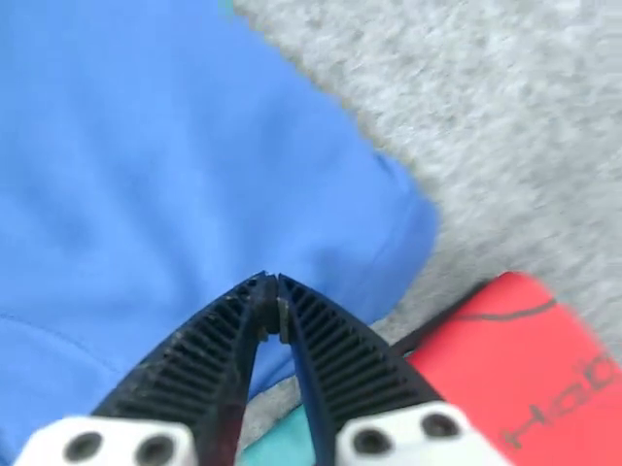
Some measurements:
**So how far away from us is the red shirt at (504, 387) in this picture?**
15.5 centimetres.

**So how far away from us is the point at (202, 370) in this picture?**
9.2 centimetres.

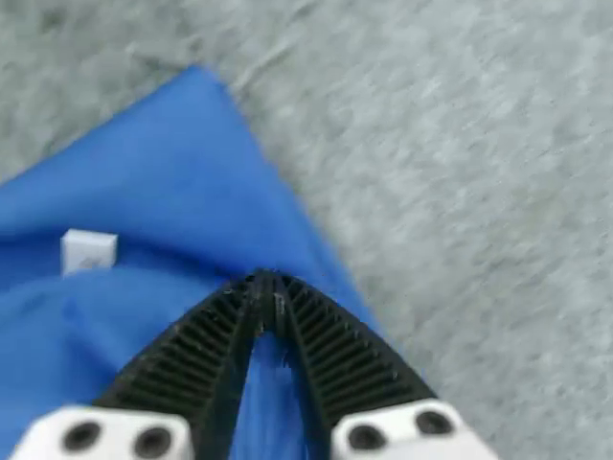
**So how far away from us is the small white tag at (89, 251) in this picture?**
13.9 centimetres.

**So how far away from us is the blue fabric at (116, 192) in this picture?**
13.5 centimetres.

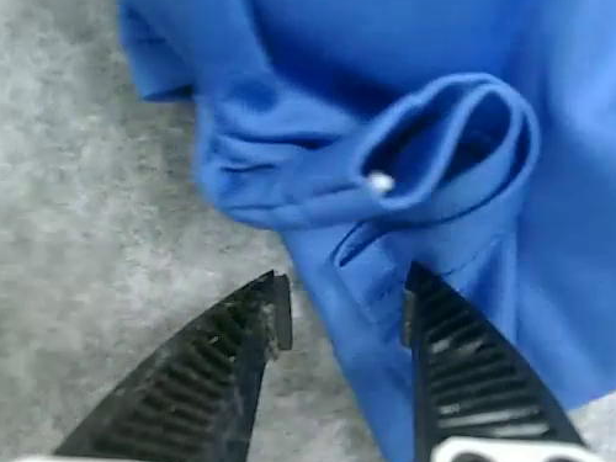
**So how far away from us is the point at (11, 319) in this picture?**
13.6 centimetres.

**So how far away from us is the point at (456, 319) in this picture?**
10.9 centimetres.

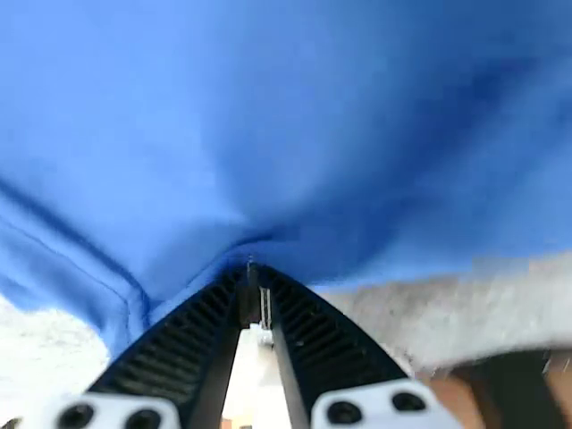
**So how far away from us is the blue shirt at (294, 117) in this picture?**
11.0 centimetres.

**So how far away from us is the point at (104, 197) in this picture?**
12.5 centimetres.

